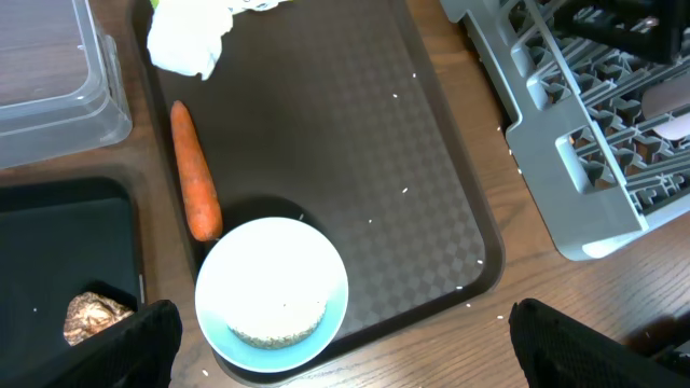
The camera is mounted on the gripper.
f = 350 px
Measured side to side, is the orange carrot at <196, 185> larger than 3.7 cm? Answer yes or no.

no

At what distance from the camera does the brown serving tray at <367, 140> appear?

approximately 37.8 cm

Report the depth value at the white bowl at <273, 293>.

approximately 30.9 cm

